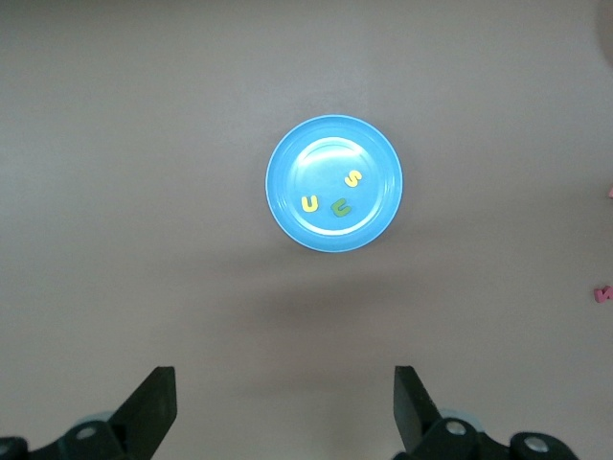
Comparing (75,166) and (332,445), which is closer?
(75,166)

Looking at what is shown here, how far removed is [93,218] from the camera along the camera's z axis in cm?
57.5

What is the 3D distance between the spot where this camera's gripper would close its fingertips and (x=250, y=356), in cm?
47.2

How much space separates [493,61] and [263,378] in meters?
0.598

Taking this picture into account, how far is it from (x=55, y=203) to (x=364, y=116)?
1.617 ft

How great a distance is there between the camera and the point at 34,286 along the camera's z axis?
1.951 feet

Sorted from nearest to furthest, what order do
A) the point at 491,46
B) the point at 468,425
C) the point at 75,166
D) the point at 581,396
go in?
the point at 468,425
the point at 491,46
the point at 75,166
the point at 581,396

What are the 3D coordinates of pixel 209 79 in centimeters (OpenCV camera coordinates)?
(-14.6, -22.6, 53.7)

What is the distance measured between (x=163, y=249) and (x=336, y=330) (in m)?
0.303

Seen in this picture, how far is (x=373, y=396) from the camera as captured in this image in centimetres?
61.6

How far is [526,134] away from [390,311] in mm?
335

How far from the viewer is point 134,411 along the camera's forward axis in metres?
0.116

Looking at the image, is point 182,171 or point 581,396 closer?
point 182,171

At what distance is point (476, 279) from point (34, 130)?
71.5cm

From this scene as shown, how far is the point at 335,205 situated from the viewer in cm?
55.8

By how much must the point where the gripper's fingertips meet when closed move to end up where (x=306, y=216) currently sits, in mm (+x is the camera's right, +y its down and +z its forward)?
(5, -89, 396)

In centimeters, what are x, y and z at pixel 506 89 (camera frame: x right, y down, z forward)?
(28.5, -20.9, 53.3)

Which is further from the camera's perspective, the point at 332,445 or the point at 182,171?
the point at 332,445

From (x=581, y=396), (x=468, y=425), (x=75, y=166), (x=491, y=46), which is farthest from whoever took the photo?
(x=581, y=396)

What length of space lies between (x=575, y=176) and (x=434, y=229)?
8.75 inches

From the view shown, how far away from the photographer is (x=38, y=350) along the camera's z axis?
61.3 cm

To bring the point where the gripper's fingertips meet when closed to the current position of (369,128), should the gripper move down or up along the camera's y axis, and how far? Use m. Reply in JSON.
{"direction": "up", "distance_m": 0.211}

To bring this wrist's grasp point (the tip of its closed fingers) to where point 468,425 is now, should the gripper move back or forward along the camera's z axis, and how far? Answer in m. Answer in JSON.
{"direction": "back", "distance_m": 0.059}

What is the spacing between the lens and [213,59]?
0.533 meters

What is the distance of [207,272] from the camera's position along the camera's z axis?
0.586 m

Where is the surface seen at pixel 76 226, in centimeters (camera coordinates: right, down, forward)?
(-36.6, -1.2, 57.7)

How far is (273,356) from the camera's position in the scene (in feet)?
1.992
